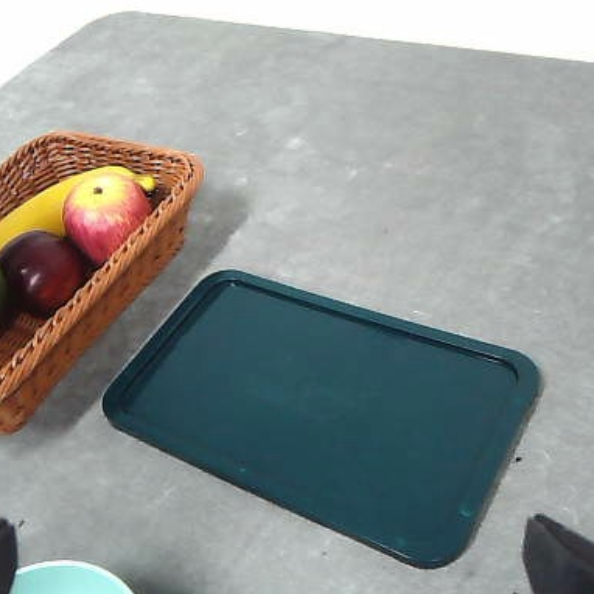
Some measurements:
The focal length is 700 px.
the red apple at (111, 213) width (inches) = 2.6
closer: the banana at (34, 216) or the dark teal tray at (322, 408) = dark teal tray
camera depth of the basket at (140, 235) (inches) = 20.5
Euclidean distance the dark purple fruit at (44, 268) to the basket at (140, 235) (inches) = 3.0
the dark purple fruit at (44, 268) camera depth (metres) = 0.522
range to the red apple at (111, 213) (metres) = 0.535
